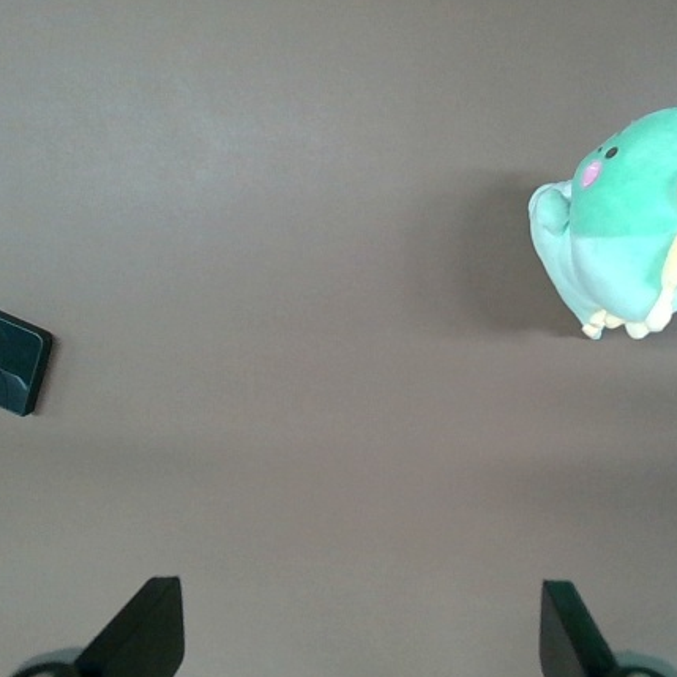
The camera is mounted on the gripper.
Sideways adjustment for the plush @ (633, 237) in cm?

From here, 14.5 cm to the right.

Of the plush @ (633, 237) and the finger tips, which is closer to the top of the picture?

The plush @ (633, 237) is closer to the top edge than the finger tips.

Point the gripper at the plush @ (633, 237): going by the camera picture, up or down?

Direction: up.

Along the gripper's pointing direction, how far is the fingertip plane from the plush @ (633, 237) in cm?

About 20.6 cm along the axis.

